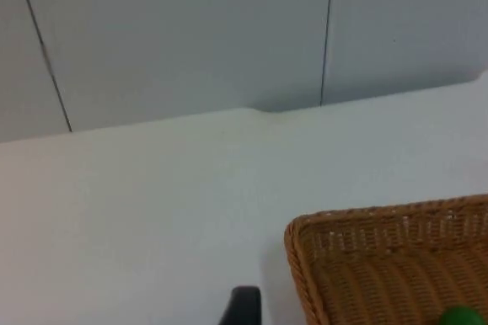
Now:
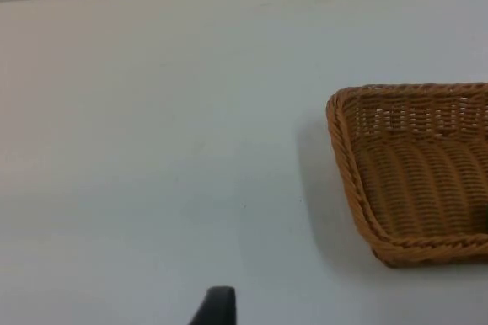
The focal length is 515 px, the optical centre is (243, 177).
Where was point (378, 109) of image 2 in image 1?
[331, 233]
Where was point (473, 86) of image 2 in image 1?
[412, 206]
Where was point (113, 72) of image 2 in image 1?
[84, 209]
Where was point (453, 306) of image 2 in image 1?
out of view
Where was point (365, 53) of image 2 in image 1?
[317, 173]
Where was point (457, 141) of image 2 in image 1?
[406, 256]
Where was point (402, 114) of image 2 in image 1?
[353, 235]
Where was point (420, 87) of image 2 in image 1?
[366, 210]
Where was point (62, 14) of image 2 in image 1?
[34, 154]
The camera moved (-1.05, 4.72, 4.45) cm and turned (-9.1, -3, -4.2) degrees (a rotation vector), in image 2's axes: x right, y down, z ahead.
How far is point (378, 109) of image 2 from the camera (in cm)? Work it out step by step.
In image 1: (331, 233)
Lens distortion: small
Corrected for the turn = (331, 233) rotated by (9.1, 3, 4.2) degrees = (357, 158)
Parallax in y = 158 - 109 = 49 px
Pixels from centre = 158 - 177 = -19 px
Depth = (focal length × move down - pixels from centre × move ahead) / parallax = (515 × 4.72 - (-19) × 4.45) / 49 = (2430.8 - (-84.55)) / 49 = 2515.35 / 49 = 51.3 cm
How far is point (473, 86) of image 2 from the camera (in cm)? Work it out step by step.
In image 1: (412, 206)
Lens distortion: small
Corrected for the turn = (412, 206) rotated by (9.1, 3, 4.2) degrees = (443, 137)
Parallax in y = 137 - 86 = 51 px
Pixels from centre = 137 - 177 = -40 px
Depth = (focal length × move down - pixels from centre × move ahead) / parallax = (515 × 4.72 - (-40) × 4.45) / 51 = (2430.8 - (-178)) / 51 = 2608.8 / 51 = 51.2 cm
